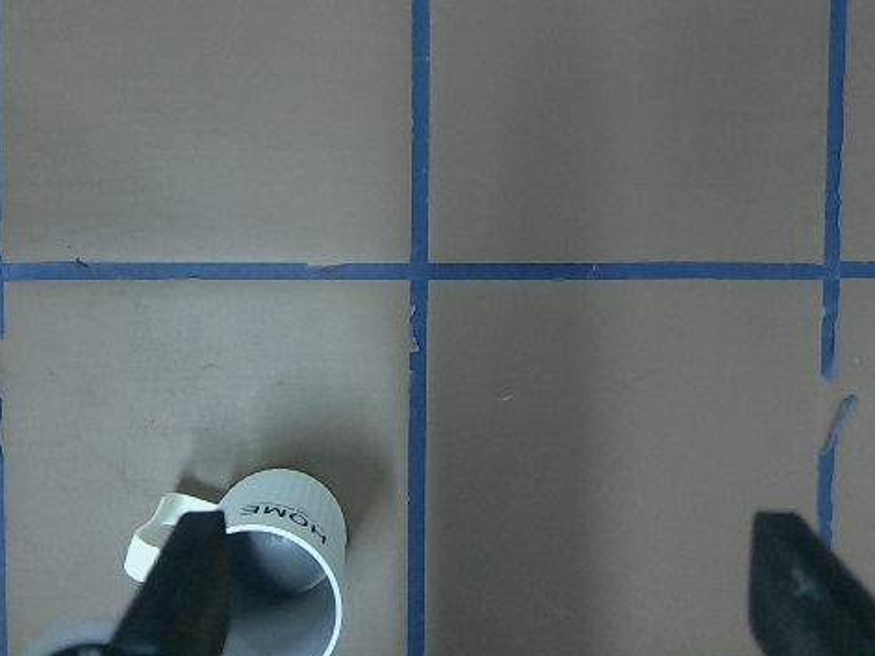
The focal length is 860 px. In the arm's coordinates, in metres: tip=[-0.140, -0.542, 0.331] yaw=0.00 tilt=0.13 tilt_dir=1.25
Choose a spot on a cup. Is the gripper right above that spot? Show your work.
Cup: at (286, 523)
Where the gripper would land: (420, 332)
Gap right in the picture ~ -0.069 m
Gap up in the picture ~ -0.081 m
Picture right, in the arm's axes = (cos(yaw), sin(yaw)) = (cos(0.00), sin(0.00)) = (1.000, 0.000)
Picture up, in the arm's axes = (-sin(yaw), cos(yaw)) = (0.000, 1.000)
Move = gap right * picture right + gap up * picture up = -0.069 * (1.000, 0.000) + (-0.081) * (0.000, 1.000) = (-0.069, -0.081) m
Target = tip + move = (-0.140, -0.542) + (-0.069, -0.081) = (-0.209, -0.623) m
Distance to move = sqrt((-0.069)**2 + (-0.081)**2) = 0.106 m
Lined up (within 0.02 m)? 0.106 >= 0.02, so no
